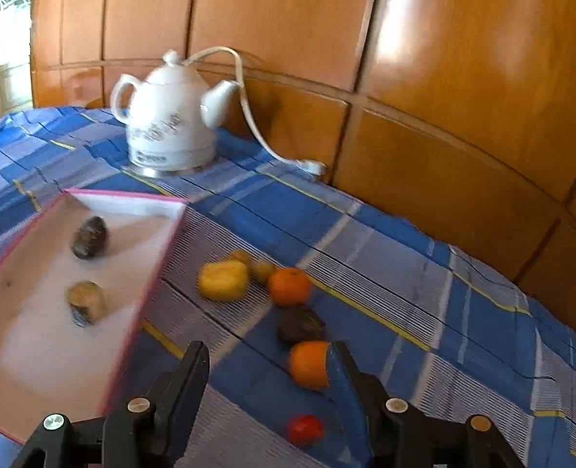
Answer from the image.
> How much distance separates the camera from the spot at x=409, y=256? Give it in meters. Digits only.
0.390
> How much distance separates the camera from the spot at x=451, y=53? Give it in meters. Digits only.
0.324
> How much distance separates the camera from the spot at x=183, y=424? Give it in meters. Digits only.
0.070
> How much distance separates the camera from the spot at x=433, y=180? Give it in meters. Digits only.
0.432
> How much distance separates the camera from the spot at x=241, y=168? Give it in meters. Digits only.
0.500
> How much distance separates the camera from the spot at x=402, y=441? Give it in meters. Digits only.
0.057
